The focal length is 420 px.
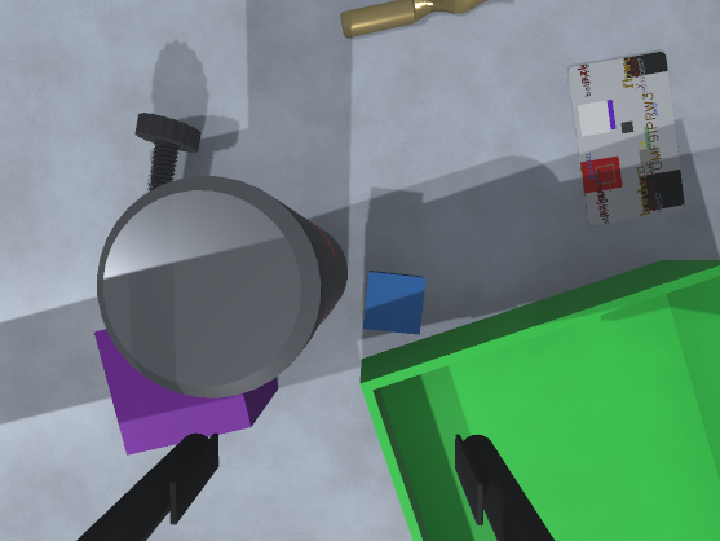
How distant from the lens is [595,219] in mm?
225

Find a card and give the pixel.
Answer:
[626, 137]

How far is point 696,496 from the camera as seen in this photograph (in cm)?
22.5

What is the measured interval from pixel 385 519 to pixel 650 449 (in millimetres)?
155

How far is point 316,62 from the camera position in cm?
22.8

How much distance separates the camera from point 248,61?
0.229m

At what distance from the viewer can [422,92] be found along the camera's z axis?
22.7cm

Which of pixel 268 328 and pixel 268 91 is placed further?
pixel 268 91

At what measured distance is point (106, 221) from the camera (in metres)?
0.232

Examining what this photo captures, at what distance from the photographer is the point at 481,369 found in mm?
226

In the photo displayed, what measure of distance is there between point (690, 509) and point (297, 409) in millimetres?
231

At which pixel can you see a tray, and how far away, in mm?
[599, 436], 225 mm

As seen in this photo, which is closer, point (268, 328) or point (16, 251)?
point (268, 328)

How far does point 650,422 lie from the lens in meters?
0.225

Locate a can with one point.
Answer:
[216, 285]

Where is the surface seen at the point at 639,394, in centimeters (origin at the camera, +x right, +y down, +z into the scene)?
(15.7, 6.9, 22.4)

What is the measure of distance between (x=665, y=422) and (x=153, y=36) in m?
0.350

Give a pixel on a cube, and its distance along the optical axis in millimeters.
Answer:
[394, 302], 202 millimeters

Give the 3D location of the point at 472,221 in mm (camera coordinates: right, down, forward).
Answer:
(62, -26, 228)

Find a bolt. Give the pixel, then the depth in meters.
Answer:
(166, 144), 0.211 meters

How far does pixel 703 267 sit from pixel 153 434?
0.838ft
